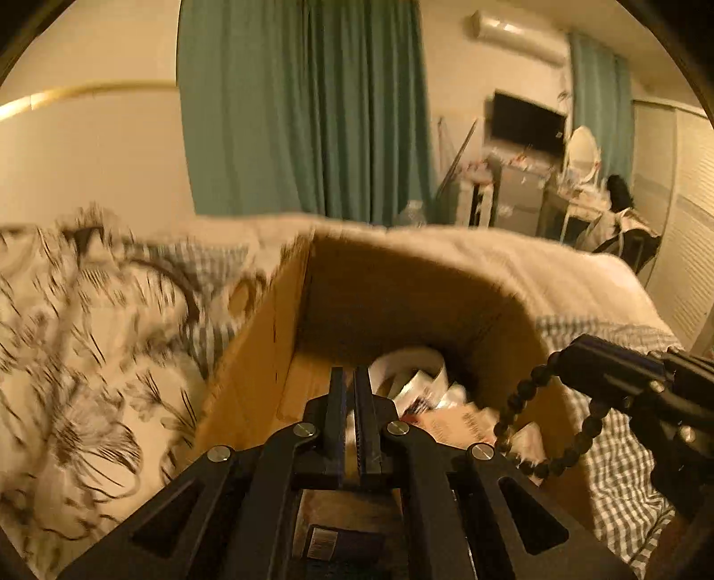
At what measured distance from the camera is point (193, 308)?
300 millimetres

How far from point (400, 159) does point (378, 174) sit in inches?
9.15

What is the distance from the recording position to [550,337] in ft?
1.195

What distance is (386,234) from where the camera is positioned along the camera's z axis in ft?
2.009

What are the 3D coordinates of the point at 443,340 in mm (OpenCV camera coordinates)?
(108, 39, 293)

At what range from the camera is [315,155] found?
6.645 ft

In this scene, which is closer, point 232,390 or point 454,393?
point 232,390

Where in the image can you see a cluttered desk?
(576, 201)

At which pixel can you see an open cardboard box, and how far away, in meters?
[268,339], 0.188 meters

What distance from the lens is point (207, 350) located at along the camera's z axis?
26.5 cm

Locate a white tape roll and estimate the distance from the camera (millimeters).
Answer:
(411, 362), 276 millimeters

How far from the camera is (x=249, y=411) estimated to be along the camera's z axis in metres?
0.162

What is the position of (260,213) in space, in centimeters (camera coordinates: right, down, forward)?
(-43.3, -46.4, 128.8)

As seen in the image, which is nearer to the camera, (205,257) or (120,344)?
(120,344)

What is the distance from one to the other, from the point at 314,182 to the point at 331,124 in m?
0.528

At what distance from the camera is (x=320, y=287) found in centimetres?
27.1

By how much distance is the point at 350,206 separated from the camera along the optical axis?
2284mm

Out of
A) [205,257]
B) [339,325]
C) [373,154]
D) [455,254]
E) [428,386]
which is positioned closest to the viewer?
[428,386]

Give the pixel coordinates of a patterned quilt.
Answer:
(80, 357)

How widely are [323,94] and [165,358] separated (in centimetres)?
232.8

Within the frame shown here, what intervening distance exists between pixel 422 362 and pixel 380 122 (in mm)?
2192

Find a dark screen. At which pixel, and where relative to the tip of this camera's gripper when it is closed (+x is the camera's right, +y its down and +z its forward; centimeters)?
(527, 123), offset (146.6, -151.1, 136.2)

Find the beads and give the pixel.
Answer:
(527,393)
